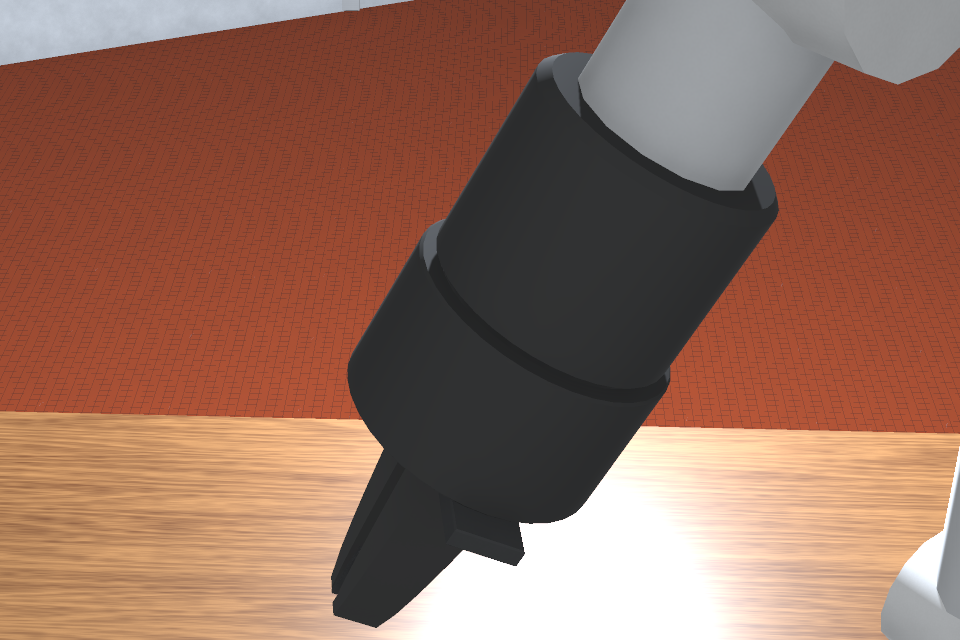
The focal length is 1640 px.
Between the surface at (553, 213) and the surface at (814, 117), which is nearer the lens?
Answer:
the surface at (553, 213)
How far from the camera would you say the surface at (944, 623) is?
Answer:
840 millimetres
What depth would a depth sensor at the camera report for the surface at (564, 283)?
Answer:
415 millimetres
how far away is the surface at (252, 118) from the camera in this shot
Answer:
3429 millimetres
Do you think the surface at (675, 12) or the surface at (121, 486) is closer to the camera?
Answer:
the surface at (675, 12)
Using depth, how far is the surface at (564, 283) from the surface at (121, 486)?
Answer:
799 millimetres
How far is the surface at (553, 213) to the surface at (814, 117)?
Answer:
3163 millimetres
